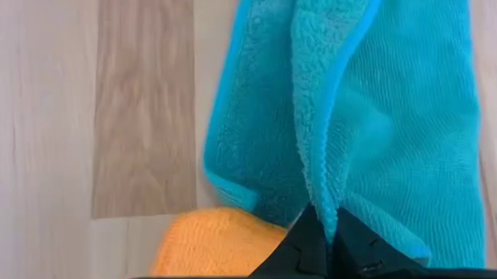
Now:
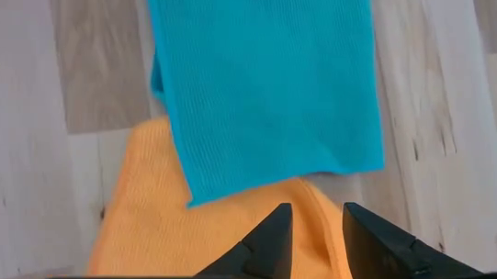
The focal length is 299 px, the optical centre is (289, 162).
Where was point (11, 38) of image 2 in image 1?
[47, 97]
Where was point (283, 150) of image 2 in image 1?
hidden
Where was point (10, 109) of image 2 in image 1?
[30, 183]
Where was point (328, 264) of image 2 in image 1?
out of view
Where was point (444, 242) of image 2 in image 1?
out of view
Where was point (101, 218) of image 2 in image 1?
out of view
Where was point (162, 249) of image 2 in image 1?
out of view
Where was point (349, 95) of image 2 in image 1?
[446, 187]
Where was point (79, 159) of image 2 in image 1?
[101, 251]
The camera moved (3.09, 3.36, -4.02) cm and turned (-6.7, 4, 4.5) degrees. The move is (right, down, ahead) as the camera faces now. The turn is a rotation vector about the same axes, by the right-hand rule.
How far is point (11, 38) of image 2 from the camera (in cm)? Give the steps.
In image 1: (47, 97)
Lens distortion: small
Without the rotation = (47, 97) rotated by (6.7, -4, -4.5) degrees = (-4, 76)
Shift in y = 76 - 38 = 38 px
Pixels from centre = 76 - 162 = -86 px
Depth = (focal length * move down - pixels from centre * move ahead) / shift = (299 * 3.36 - (-86) * (-4.02)) / 38 = (1004.64 - 345.72) / 38 = 658.92 / 38 = 17.3 cm
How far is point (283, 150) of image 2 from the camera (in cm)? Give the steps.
In image 1: hidden, so can't triangulate
Depth by eye ~ 17.8 cm
